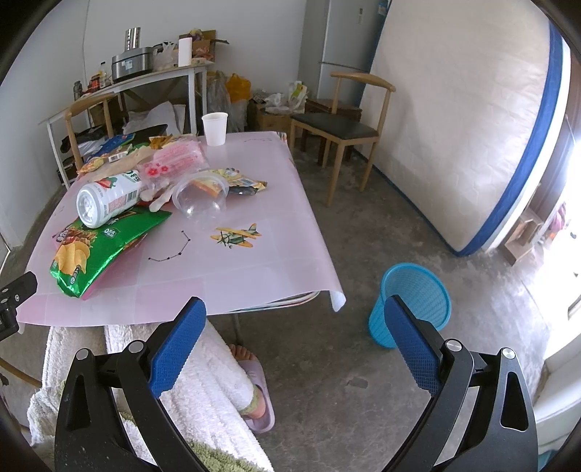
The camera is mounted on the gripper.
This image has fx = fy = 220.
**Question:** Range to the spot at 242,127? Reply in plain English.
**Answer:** The spot at 242,127 sits about 1.773 meters away.

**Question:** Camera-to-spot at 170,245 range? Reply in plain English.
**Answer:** 0.290 meters, roughly.

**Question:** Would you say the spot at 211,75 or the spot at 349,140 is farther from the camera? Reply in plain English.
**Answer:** The spot at 211,75 is the farther one.

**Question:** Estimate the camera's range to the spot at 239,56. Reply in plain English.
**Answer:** It's 1.631 meters away.

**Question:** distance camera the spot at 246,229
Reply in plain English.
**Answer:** I'd estimate 0.327 meters.

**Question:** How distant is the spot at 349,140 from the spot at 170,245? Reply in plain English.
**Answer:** Looks like 0.905 meters.

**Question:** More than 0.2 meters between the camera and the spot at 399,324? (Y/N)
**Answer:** N

